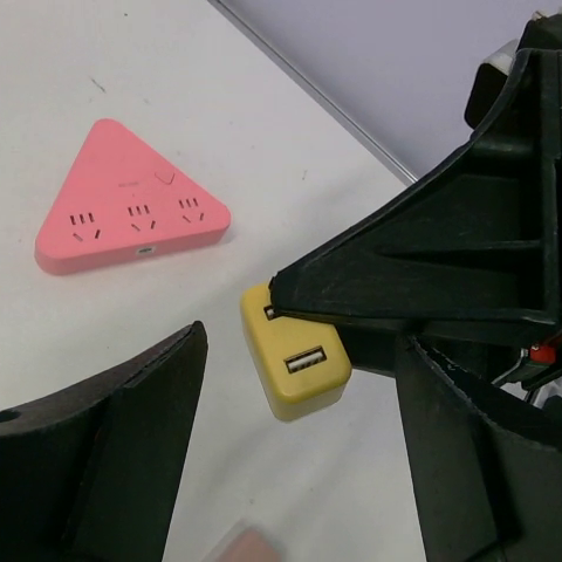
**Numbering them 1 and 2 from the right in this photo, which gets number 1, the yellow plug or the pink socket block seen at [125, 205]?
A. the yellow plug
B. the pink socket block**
A

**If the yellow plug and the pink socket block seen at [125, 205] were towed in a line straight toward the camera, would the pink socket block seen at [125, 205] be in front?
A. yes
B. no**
B

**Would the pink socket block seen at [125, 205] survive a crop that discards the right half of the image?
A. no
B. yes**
B

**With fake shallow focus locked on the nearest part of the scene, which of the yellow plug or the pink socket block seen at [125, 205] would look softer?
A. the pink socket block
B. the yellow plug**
A

